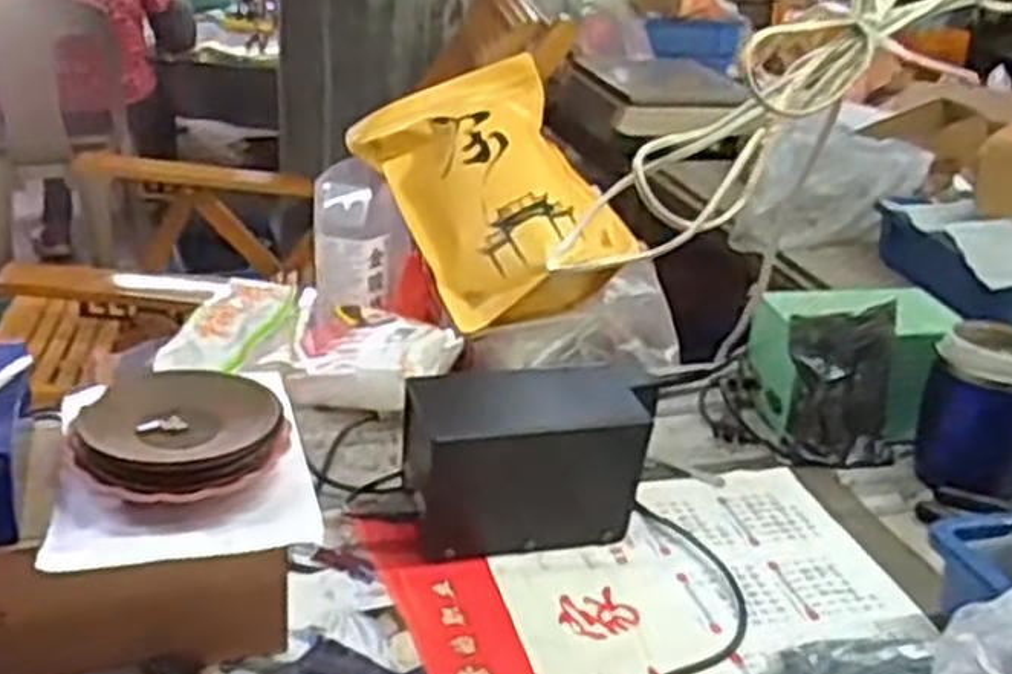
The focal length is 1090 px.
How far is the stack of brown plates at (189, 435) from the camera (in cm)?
66.8
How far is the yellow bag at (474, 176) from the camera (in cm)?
113.9
